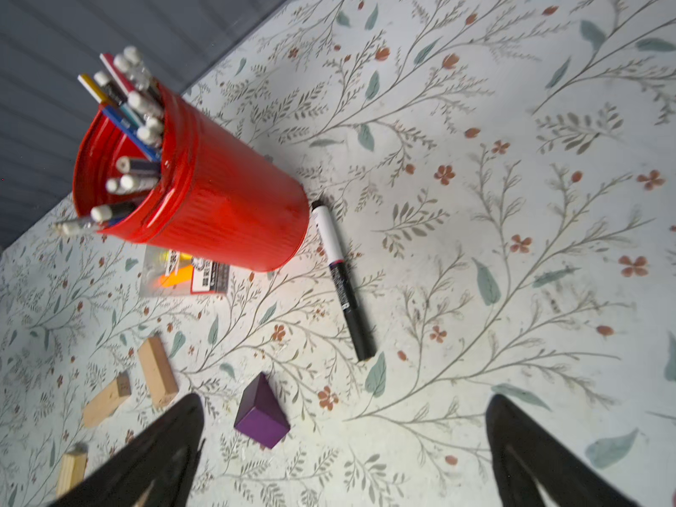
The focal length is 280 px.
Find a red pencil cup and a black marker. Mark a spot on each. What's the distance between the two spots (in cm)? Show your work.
Red pencil cup: at (226, 208), depth ≈ 20.8 cm
Black marker: at (364, 345), depth ≈ 23.1 cm
Difference in the image plane ≈ 14.4 cm
Depth difference = 23.1 − 20.8 = 2.3 cm
Distance = √(difference in the image plane² + depth difference²) = √(14.4² + 2.3²) = 14.6 cm
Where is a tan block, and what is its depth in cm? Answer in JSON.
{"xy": [158, 374], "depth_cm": 32.5}
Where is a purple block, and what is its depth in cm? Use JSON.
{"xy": [263, 423], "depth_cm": 24.9}
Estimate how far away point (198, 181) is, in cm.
18.3
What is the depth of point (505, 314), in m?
0.204
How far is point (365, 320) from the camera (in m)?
0.247
